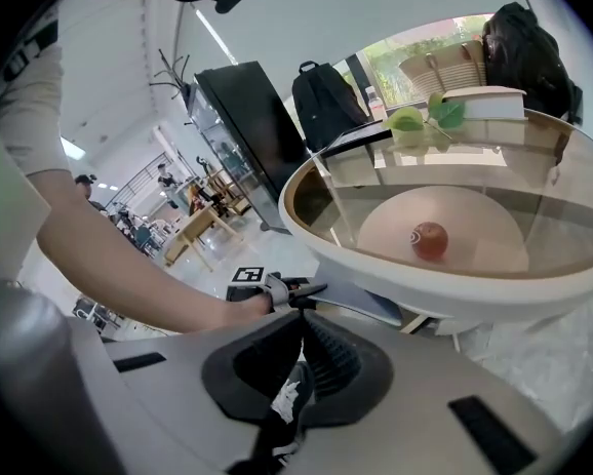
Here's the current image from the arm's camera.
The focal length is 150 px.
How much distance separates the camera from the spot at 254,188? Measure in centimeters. 93.8cm
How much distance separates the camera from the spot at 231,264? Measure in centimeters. 133.1cm
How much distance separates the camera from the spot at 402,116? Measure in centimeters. 19.6cm
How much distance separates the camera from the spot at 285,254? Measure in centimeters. 98.5cm
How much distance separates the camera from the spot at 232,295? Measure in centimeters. 24.1cm
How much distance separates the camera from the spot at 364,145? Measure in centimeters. 26.5cm
